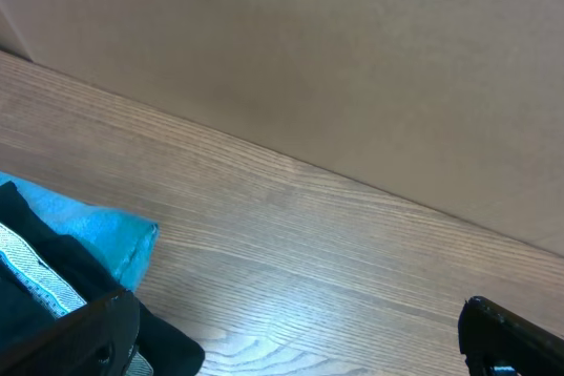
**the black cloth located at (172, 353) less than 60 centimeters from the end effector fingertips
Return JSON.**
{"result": true}

